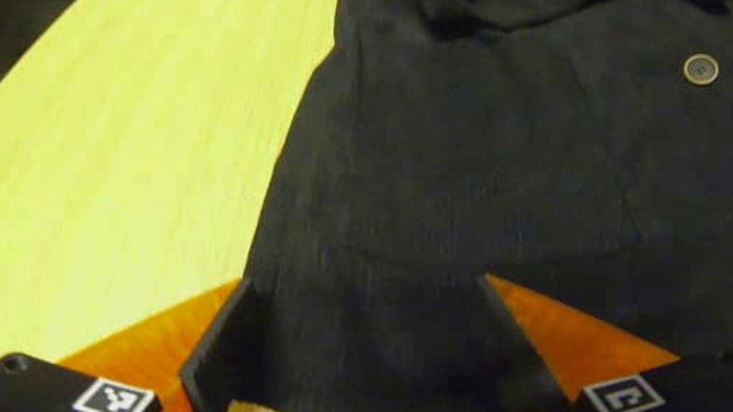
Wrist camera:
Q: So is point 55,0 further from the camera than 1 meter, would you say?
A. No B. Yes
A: A
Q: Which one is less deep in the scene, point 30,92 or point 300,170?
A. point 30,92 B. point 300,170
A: B
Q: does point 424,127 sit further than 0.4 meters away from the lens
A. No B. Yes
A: A
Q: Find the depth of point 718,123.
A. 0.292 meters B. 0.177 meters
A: B
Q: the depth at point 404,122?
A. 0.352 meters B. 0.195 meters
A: B
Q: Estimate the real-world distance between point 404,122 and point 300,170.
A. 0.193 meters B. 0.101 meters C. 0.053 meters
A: C
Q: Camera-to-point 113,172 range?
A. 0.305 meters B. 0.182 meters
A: B
